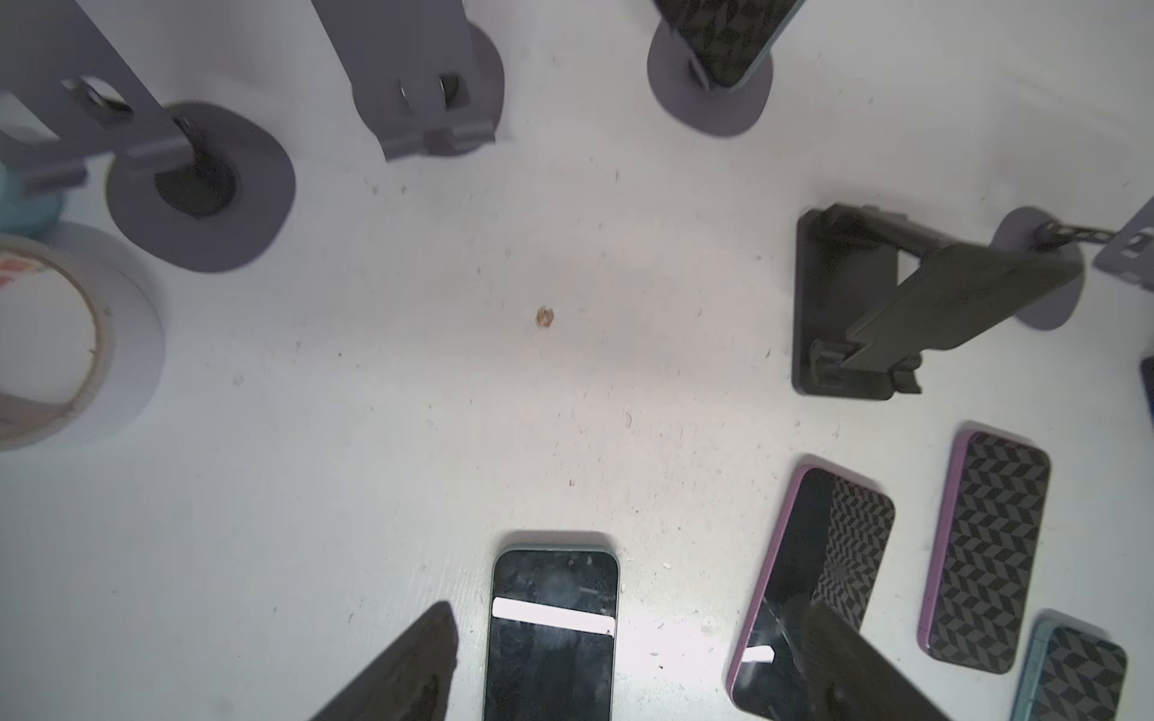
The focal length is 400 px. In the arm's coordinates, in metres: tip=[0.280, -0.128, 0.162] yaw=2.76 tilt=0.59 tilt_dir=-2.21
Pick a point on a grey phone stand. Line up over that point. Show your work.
Grey phone stand: at (422, 61)
Spot straight below the gripper: (571, 510)
Gap right in the image ≈ -0.074 m
Gap up in the image ≈ 0.204 m
Image right, in the arm's axes = (cos(yaw), sin(yaw)) = (cos(2.76), sin(2.76)) = (-0.928, 0.372)
Image up, in the arm's axes = (-sin(yaw), cos(yaw)) = (-0.372, -0.928)
Move = gap right × image right + gap up × image up = -0.074 × (-0.928, 0.372) + 0.204 × (-0.372, -0.928) = (-0.007, -0.217) m
Goal = tip + move = (0.280, -0.128) + (-0.007, -0.217) = (0.273, -0.345) m
Distance to move = √((-0.007)² + (-0.217)²) = 0.217 m
Lined up before the move (within 0.02 m)? 0.217 ≥ 0.02, so no
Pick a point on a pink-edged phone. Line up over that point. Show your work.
Pink-edged phone: at (999, 471)
Spot straight below the gripper: (571, 510)
Gap right in the image ≈ 0.292 m
Gap up in the image ≈ 0.018 m
Image right, in the arm's axes = (cos(yaw), sin(yaw)) = (cos(2.76), sin(2.76)) = (-0.928, 0.372)
Image up, in the arm's axes = (-sin(yaw), cos(yaw)) = (-0.372, -0.928)
Move = gap right × image right + gap up × image up = 0.292 × (-0.928, 0.372) + 0.018 × (-0.372, -0.928) = (-0.278, 0.092) m
Goal = tip + move = (0.280, -0.128) + (-0.278, 0.092) = (0.002, -0.036) m
Distance to move = √((-0.278)² + 0.092²) = 0.293 m
Lined up before the move (within 0.02 m)? 0.293 ≥ 0.02, so no
